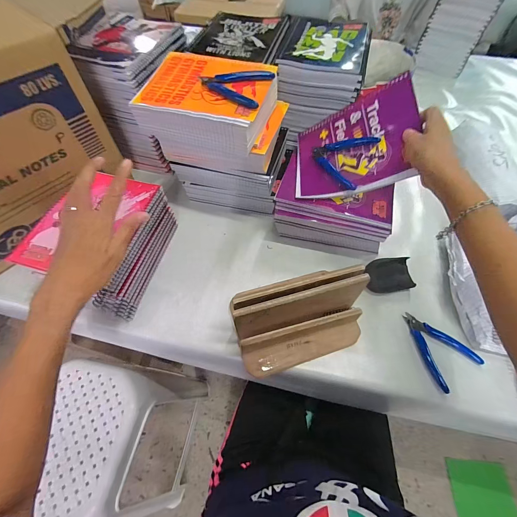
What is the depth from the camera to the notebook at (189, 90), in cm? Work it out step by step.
Opposite edges: (147, 82), (277, 98)
True span parallel to the image plane ≈ 21.6 cm
Apparent span = √((277 − 147)² + (98 − 82)²) = 131 px
Focal length ≈ 270 px
Depth = focal length × true span / apparent span = 270 × 21.6 / 131 = 44.5 cm
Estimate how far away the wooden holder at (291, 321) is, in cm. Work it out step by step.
Opposite edges: (231, 318), (369, 280)
True span parallel to the image plane ≈ 21.7 cm
Apparent span = √((369 − 231)² + (318 − 280)²) = 143 px
Depth = focal length × true span / apparent span = 270 × 21.7 / 143 = 41.0 cm
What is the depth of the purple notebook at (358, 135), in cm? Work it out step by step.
Opposite edges: (408, 72), (296, 197)
True span parallel to the image plane ≈ 27.7 cm
Apparent span = √((408 − 296)² + (197 − 72)²) = 168 px
Depth = focal length × true span / apparent span = 270 × 27.7 / 168 = 44.5 cm
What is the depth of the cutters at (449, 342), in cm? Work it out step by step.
Opposite edges: (403, 316), (483, 364)
True span parallel to the image plane ≈ 15.6 cm
Apparent span = √((483 − 403)² + (364 − 316)²) = 93 px
Depth = focal length × true span / apparent span = 270 × 15.6 / 93 = 45.3 cm
